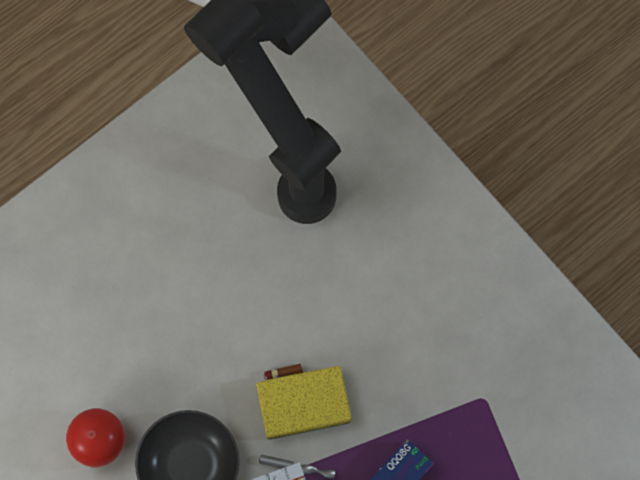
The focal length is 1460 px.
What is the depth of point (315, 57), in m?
2.031
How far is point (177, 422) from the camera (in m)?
1.890
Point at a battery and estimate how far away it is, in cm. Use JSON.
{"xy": [283, 371], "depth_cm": 191.0}
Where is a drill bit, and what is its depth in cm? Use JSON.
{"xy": [284, 462], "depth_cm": 188.2}
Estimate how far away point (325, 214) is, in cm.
195.4
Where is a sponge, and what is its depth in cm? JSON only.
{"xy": [303, 402], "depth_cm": 188.1}
